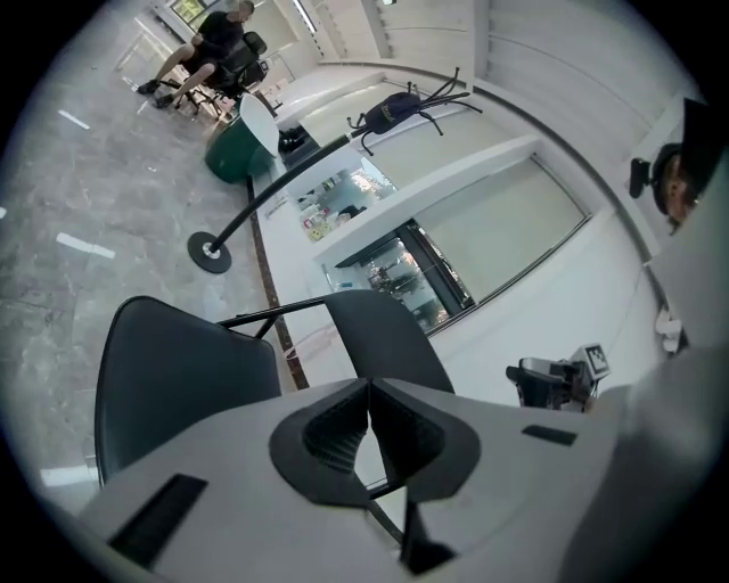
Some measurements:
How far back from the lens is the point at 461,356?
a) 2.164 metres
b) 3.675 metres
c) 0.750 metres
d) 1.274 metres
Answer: c) 0.750 metres
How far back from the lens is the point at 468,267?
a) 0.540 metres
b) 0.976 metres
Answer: b) 0.976 metres
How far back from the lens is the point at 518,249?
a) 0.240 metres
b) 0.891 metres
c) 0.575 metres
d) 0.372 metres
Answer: b) 0.891 metres
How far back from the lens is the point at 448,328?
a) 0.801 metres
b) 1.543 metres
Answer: a) 0.801 metres
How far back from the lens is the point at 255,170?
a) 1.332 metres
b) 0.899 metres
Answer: a) 1.332 metres
